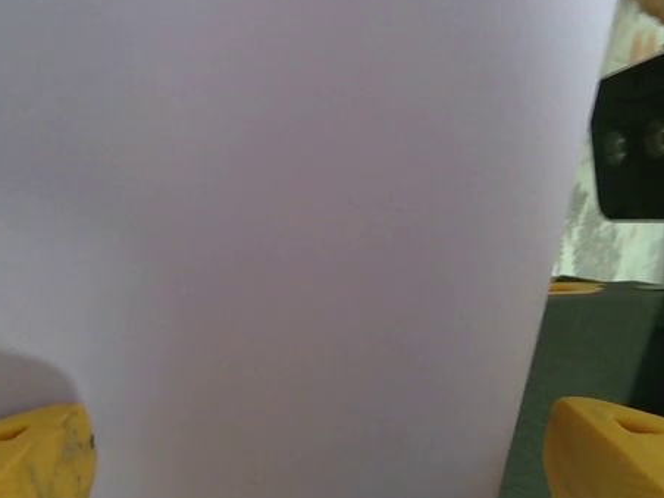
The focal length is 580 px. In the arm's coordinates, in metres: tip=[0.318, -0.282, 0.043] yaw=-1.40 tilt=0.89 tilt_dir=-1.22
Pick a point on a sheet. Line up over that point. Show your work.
Sheet: at (253, 200)
Spot straight below the gripper: (310, 426)
Gap right in the image: about -0.003 m
Gap up in the image: about 0.037 m
Image right, in the arm's axes = (cos(yaw), sin(yaw)) = (cos(-1.40), sin(-1.40)) = (0.170, -0.985)
Image up, in the arm's axes = (-sin(yaw), cos(yaw)) = (0.985, 0.170)
Move = gap right * image right + gap up * image up = -0.003 * (0.170, -0.985) + 0.037 * (0.985, 0.170) = (0.036, 0.009) m
Target = tip + move = (0.318, -0.282) + (0.036, 0.009) = (0.354, -0.273) m
Length of the move = sqrt(0.036^2 + 0.009^2) = 0.037 m
Already lined up (within 0.02 m)? 0.037 >= 0.02, so no
